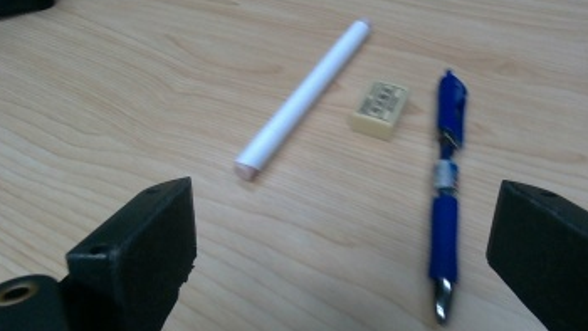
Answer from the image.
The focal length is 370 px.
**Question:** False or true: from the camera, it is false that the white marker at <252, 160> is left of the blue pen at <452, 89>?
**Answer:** false

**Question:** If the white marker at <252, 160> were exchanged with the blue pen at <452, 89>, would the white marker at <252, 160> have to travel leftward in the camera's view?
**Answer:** no

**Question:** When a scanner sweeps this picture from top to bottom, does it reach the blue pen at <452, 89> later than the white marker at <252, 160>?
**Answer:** no

